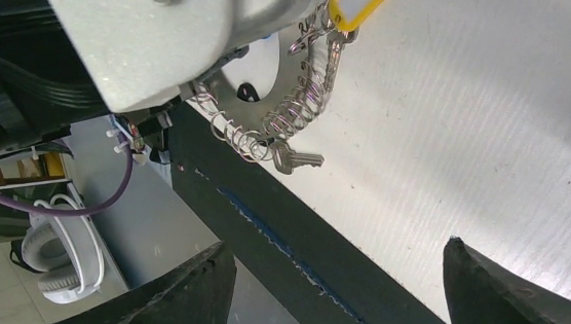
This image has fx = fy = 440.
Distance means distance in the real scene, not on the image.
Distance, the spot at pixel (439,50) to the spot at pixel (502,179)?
6.6 cm
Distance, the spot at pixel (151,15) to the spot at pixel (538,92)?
15.1 cm
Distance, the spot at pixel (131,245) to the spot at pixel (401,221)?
56.1 cm
